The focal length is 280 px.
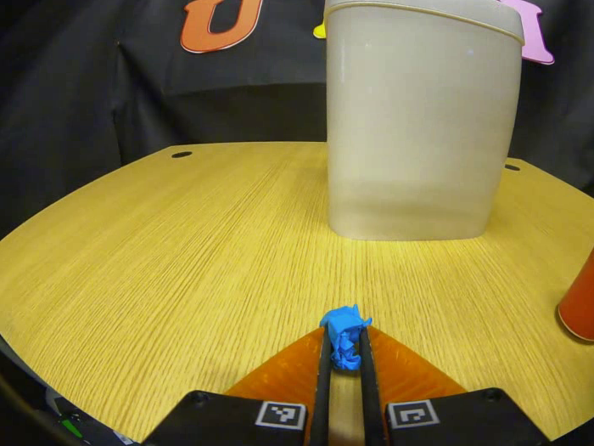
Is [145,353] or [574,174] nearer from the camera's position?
[145,353]

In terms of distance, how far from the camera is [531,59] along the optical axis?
0.390m

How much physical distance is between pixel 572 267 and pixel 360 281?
242mm

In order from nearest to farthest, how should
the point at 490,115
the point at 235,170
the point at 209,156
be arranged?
the point at 490,115 < the point at 235,170 < the point at 209,156

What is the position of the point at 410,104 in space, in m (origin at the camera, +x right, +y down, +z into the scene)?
(0.089, -0.113, 0.190)

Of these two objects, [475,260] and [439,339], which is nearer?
[439,339]

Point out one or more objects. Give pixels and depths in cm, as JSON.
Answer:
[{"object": "pale garbage bin", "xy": [417, 114], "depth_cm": 19.3}]

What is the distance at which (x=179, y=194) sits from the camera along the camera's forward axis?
1.285 feet

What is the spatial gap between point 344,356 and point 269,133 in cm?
68.9

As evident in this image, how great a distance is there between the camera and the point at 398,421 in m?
0.054

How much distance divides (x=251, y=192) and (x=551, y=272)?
395mm

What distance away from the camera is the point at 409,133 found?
20.5 cm

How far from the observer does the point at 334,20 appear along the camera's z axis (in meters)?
0.166

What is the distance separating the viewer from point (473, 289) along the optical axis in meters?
0.181

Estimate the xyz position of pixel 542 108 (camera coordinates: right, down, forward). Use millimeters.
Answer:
(684, -389, 467)

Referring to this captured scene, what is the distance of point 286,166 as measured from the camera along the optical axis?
1.619ft

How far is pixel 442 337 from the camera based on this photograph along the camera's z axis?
0.146 metres

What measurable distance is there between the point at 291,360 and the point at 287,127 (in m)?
0.684
